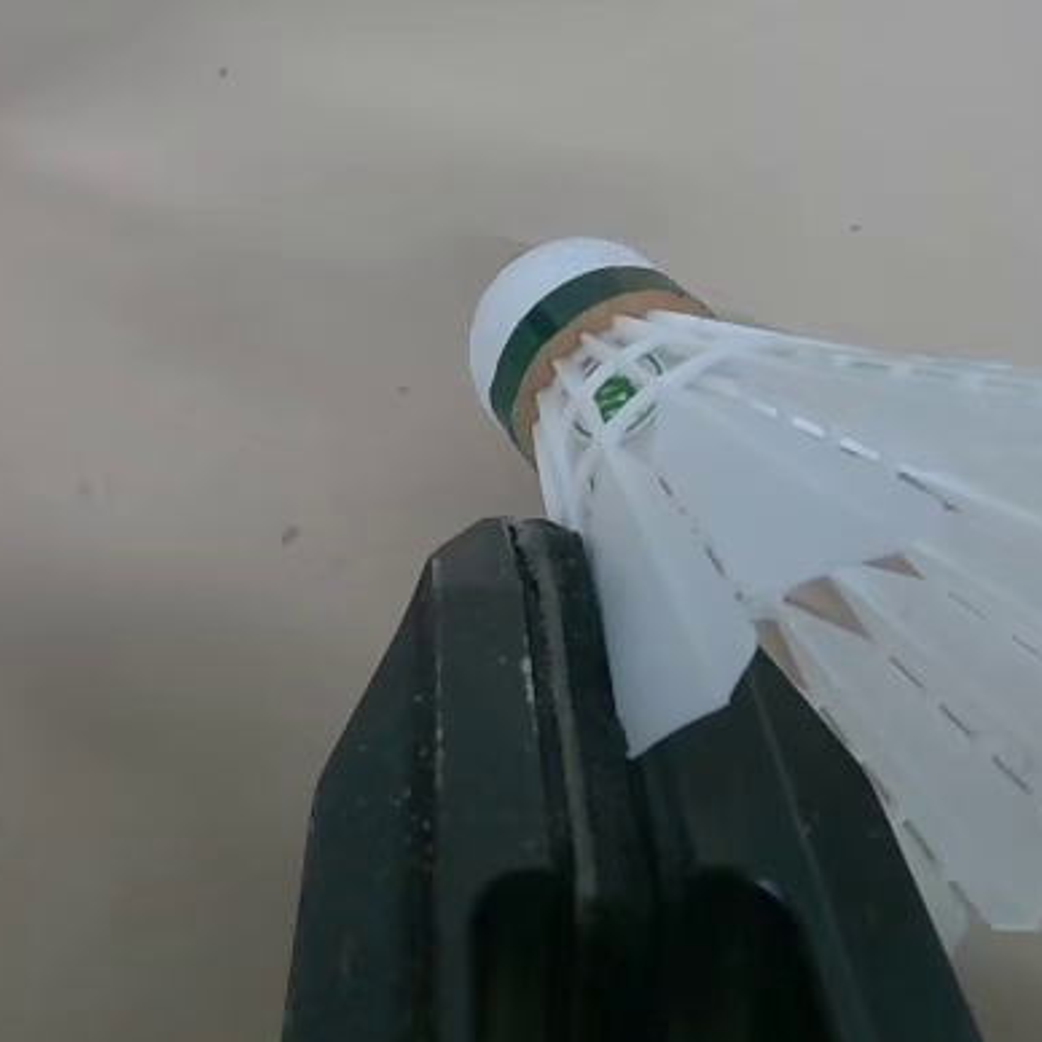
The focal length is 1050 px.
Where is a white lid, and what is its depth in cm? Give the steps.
Position in the image: (551, 264)
Endpoints: (470, 361), (609, 242)
Span in pixels = √((609 - 470)² + (361 - 242)²) = 183 px
Actual span ≈ 2.0 cm
Distance from the camera = focal length × actual span / span in pixels = 1050 × 2.0 / 183 = 11.5 cm
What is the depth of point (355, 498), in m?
0.117
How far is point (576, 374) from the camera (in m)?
0.102
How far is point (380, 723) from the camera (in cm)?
6.9
